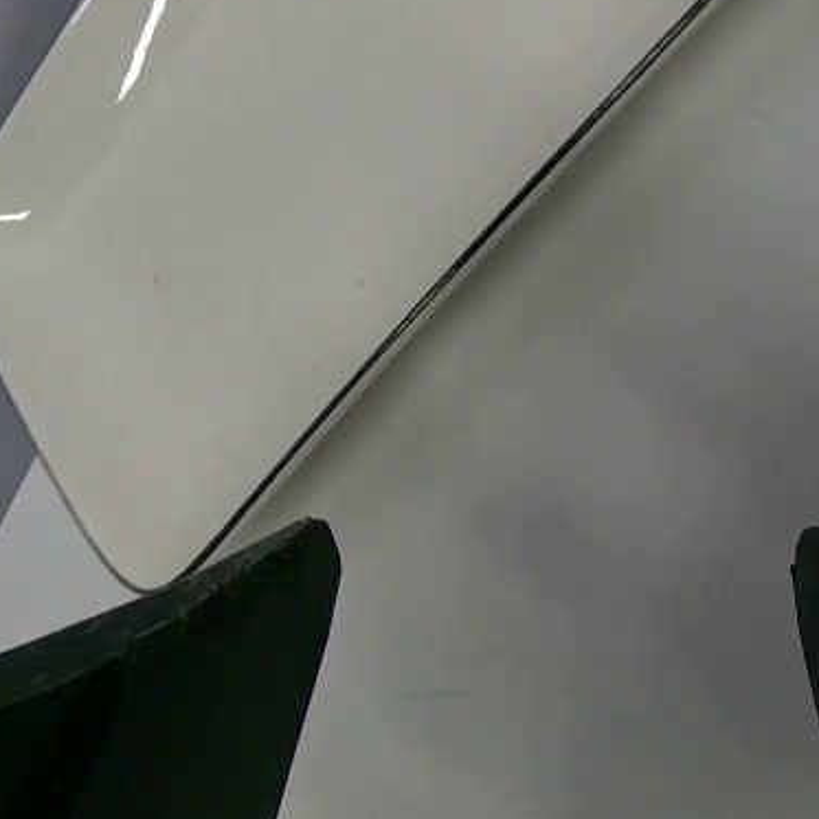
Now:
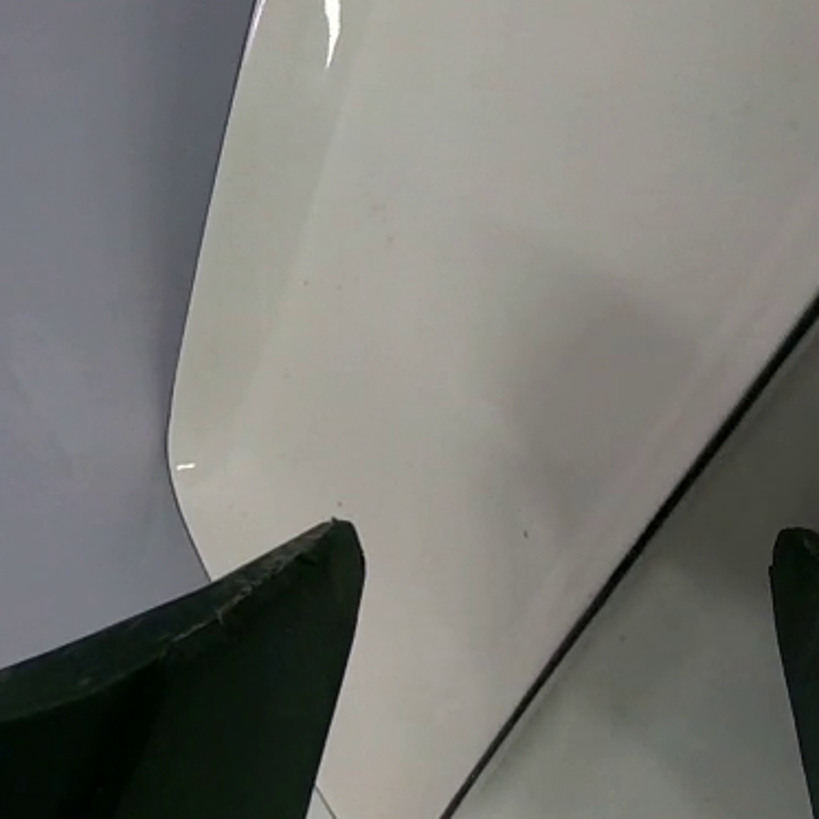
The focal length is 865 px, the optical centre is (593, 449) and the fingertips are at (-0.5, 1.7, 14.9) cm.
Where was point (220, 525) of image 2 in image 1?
[6, 300]
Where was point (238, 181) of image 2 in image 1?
out of view
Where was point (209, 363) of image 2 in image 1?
[40, 136]
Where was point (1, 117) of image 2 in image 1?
out of view
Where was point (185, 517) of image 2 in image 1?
out of view
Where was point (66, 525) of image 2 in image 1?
out of view
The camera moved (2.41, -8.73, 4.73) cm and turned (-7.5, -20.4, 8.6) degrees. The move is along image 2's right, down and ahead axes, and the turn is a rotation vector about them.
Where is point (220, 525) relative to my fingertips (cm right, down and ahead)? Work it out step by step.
In image 1: (6, 300)
Lens distortion: small
Without the rotation = (6, 300) rotated by (7.5, 20.4, -8.6) degrees = (352, 270)
Shift in y = 270 - 525 = -255 px
Pixels from centre = 270 - 449 = -179 px
Depth = (focal length × move down - pixels from centre × move ahead) / shift = (865 × (-8.73) - (-179) × 4.73) / (-255) = (-7551.45 - (-846.67)) / (-255) = -6704.78 / (-255) = 26.3 cm
Right of the camera = (x - centre x) × depth / focal length = (220 - 593) × 26.3 / 865 = -11.3 cm
Down from the camera = (y - centre y) × depth / focal length = (525 - 449) × 26.3 / 865 = 2.3 cm
Offset = (right, down, depth) - fingertips = (-11.3, 2.3, 26.3) - (-0.5, 1.7, 14.9) = (-10.8, 0.6, 11.4) cm
Between the fingers? no
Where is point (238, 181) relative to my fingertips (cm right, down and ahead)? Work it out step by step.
In image 1: out of view, so can't triangulate
Depth ≈ 21.5 cm
Right of the camera = (x - centre x) × depth / focal length = (238 - 593) × 21.5 / 865 = -8.8 cm
Down from the camera = (y - centre y) × depth / focal length = (181 - 449) × 21.5 / 865 = -6.7 cm
Offset = (right, down, depth) - fingertips = (-8.8, -6.7, 21.5) - (-0.5, 1.7, 14.9) = (-8.3, -8.4, 6.6) cm
Between the fingers? no
